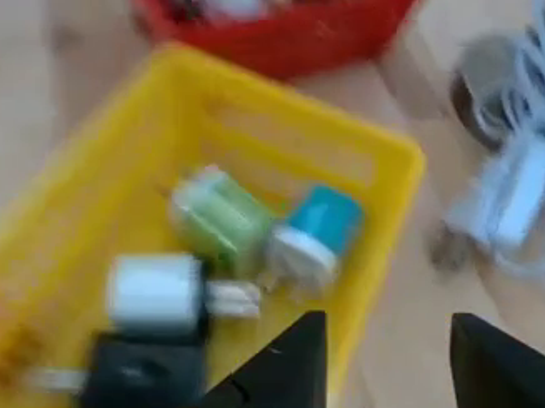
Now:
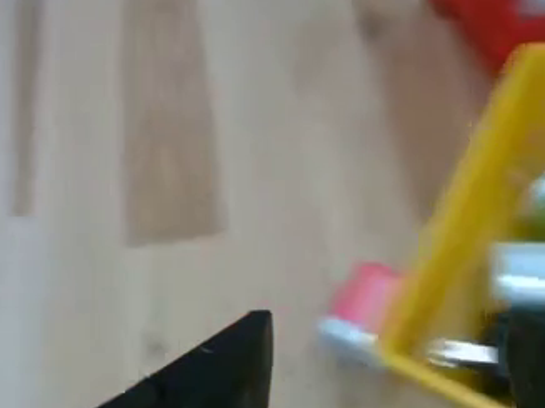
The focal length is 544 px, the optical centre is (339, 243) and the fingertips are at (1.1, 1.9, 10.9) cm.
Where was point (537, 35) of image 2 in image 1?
[208, 47]
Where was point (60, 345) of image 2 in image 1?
out of view
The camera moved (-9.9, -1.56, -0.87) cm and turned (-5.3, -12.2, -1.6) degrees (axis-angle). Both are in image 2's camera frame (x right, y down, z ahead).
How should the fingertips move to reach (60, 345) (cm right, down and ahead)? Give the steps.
Match in image 1: out of view, so can't triangulate
Depth by eye ≈ 22.6 cm
Right of the camera = (x − centre x) × depth ÷ focal length = (60 − 339) × 22.6 ÷ 544 = -11.6 cm
Down from the camera = (y − centre y) × depth ÷ focal length = (345 − 243) × 22.6 ÷ 544 = 4.2 cm
From the fingertips = (right, down, depth) − fingertips = (-11.6, 4.2, 22.6) − (1.1, 1.9, 10.9) = (-12.7, 2.3, 11.7) cm
Is that point where the fingertips would close? no
